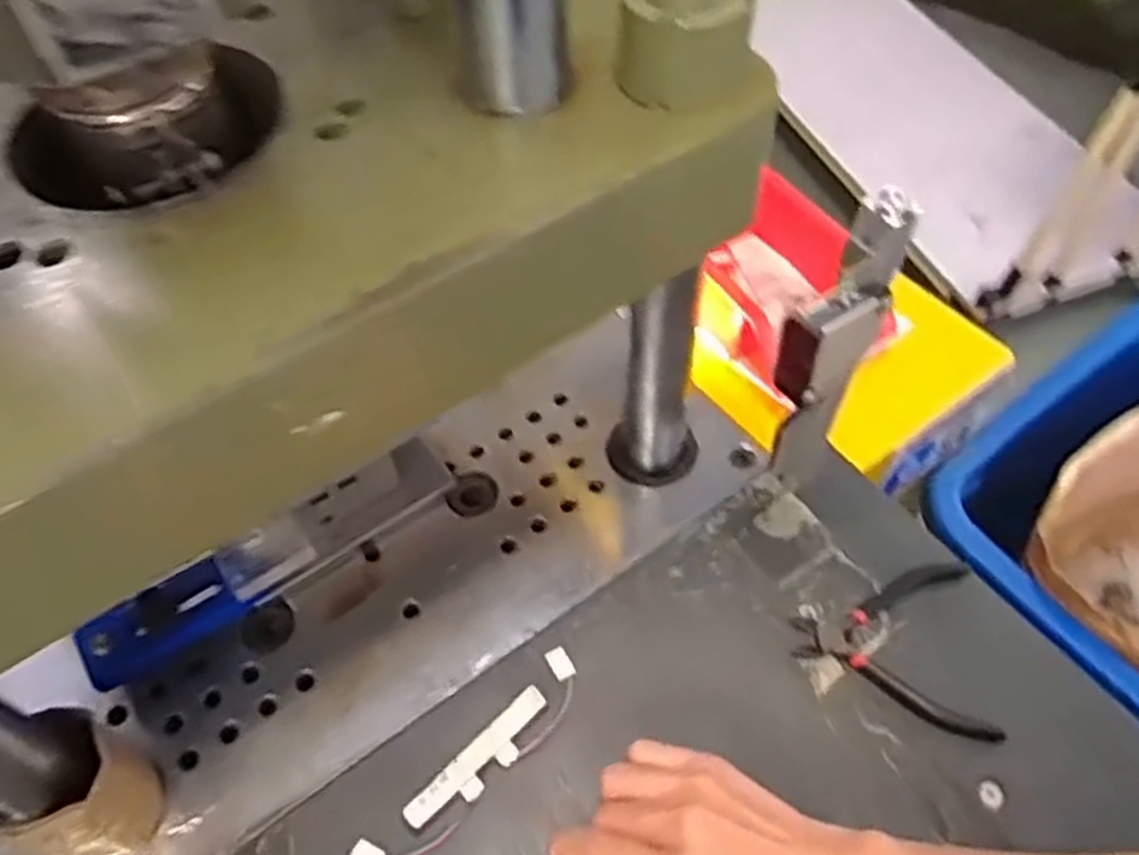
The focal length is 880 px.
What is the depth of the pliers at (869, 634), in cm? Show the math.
Opposite edges: (951, 559), (992, 744)
True size across the view ≈ 11.3 cm
Size in pixels = √((992 - 951)² + (744 - 559)²) = 189 px
Depth = focal length · true size / size in pixels = 880 · 11.3 / 189 = 52.6 cm
